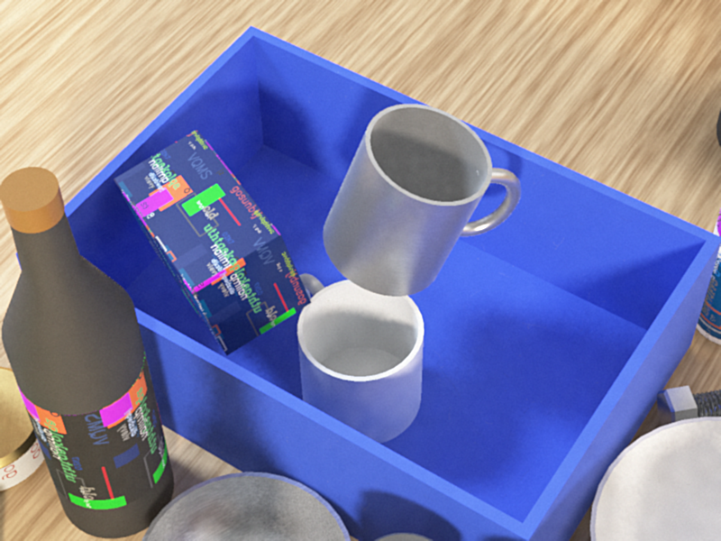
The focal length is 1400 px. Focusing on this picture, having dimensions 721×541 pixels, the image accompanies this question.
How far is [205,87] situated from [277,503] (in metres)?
0.307

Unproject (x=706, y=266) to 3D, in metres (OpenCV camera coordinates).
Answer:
(0.223, -0.003, 0.906)

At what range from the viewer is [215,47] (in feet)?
3.961

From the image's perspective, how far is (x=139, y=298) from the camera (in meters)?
1.036

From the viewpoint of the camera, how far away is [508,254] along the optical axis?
1045 millimetres

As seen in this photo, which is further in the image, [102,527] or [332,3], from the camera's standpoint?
[332,3]

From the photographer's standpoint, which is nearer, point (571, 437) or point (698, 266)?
point (698, 266)

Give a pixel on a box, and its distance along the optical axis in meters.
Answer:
(214, 241), 0.887 meters

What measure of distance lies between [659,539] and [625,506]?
0.031 meters

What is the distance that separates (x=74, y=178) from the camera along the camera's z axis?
1.115m

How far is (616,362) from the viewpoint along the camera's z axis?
0.995 meters

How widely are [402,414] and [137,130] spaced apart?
361mm

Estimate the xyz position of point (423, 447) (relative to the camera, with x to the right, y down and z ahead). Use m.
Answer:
(0.043, 0.120, 0.954)

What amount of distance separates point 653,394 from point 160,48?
52.7 centimetres

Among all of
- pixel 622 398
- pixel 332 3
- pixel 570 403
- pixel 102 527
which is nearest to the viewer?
pixel 622 398

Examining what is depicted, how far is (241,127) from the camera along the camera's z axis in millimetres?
1086

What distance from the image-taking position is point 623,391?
841mm

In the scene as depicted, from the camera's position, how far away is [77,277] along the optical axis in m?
0.750
